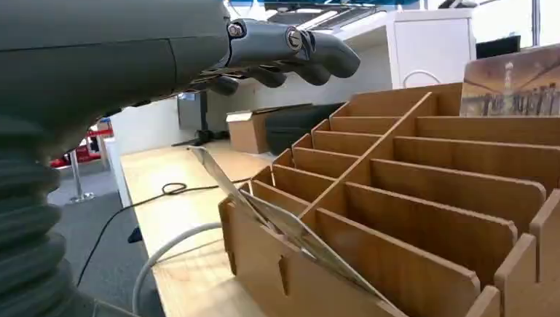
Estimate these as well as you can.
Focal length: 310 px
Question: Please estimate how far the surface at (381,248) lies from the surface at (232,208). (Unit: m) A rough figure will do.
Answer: Around 0.14 m, point to point.

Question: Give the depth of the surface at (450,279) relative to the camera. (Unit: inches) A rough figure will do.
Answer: Its depth is about 4 in.

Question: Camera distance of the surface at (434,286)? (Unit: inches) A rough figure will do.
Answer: Approximately 5 in.

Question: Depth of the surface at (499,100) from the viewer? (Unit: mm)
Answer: The camera is 187 mm from the surface at (499,100).

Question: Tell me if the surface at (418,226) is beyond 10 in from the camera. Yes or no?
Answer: no

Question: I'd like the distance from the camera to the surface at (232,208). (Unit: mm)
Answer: 252 mm.

